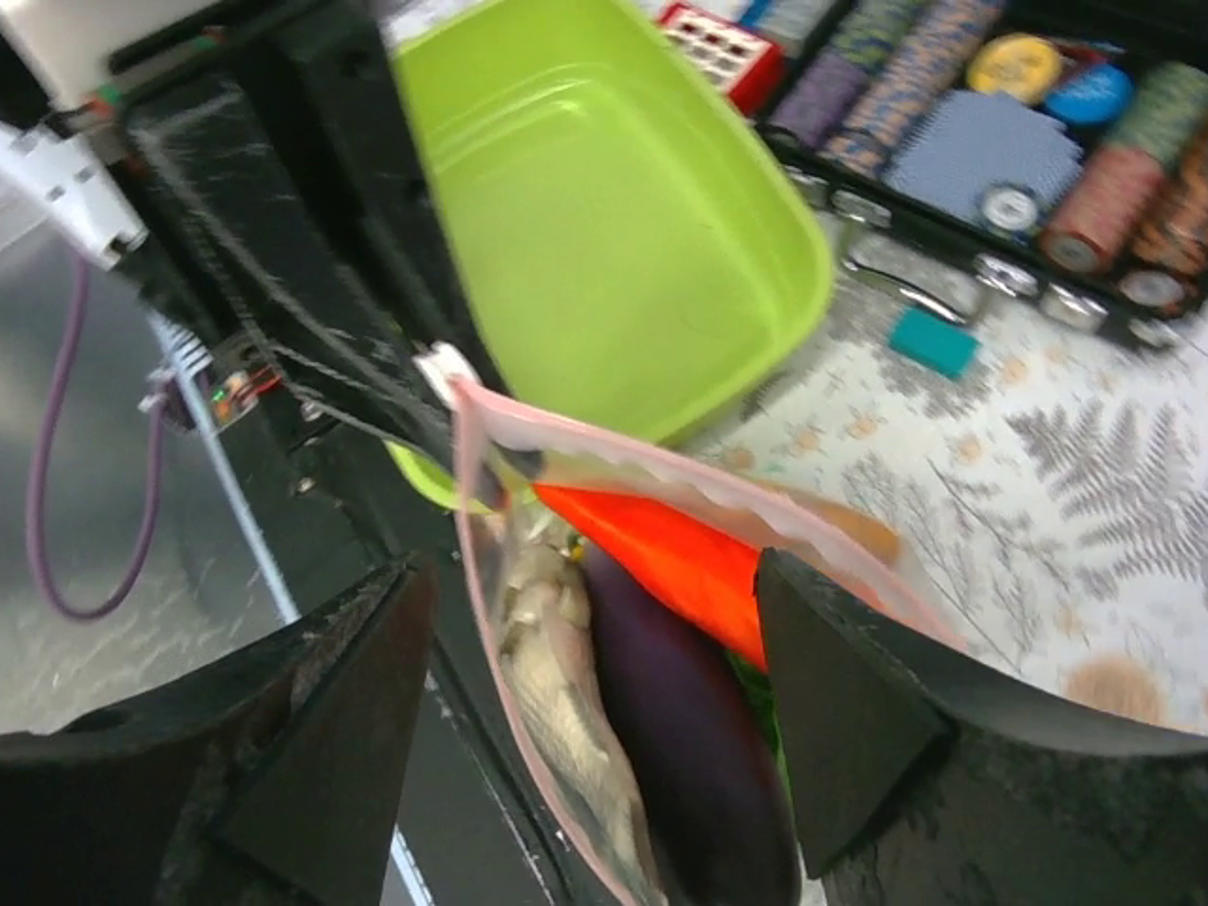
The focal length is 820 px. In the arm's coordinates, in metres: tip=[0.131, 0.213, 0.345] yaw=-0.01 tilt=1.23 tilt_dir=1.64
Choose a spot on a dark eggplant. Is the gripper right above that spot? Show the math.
Dark eggplant: pixel (676, 706)
Where the gripper would land: (674, 638)
Gap right in the picture ~ 0.000 m
Gap up in the picture ~ -0.020 m
Picture right, in the arm's axes = (cos(yaw), sin(yaw)) = (cos(-0.01), sin(-0.01)) = (1.000, -0.010)
Picture up, in the arm's axes = (-sin(yaw), cos(yaw)) = (0.010, 1.000)
Move = gap right * picture right + gap up * picture up = 0.000 * (1.000, -0.010) + (-0.020) * (0.010, 1.000) = (0.000, -0.020) m
Target = tip + move = (0.131, 0.213) + (0.000, -0.020) = (0.131, 0.193) m
Distance to move = sqrt(0.000**2 + (-0.020)**2) = 0.02000 m
Lined up (within 0.02 m)? 0.02000 >= 0.02, so no
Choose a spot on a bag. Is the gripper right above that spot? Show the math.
Bag: pixel (654, 504)
Where the gripper would land: (674, 638)
Gap right in the picture ~ 0.000 m
Gap up in the picture ~ 0.033 m
Picture right, in the arm's axes = (cos(yaw), sin(yaw)) = (cos(-0.01), sin(-0.01)) = (1.000, -0.010)
Picture up, in the arm's axes = (-sin(yaw), cos(yaw)) = (0.010, 1.000)
Move = gap right * picture right + gap up * picture up = 0.000 * (1.000, -0.010) + 0.033 * (0.010, 1.000) = (0.000, 0.033) m
Target = tip + move = (0.131, 0.213) + (0.000, 0.033) = (0.131, 0.246) m
Distance to move = sqrt(0.000**2 + 0.033**2) = 0.033 m
Lined up (within 0.02 m)? 0.033 >= 0.02, so no
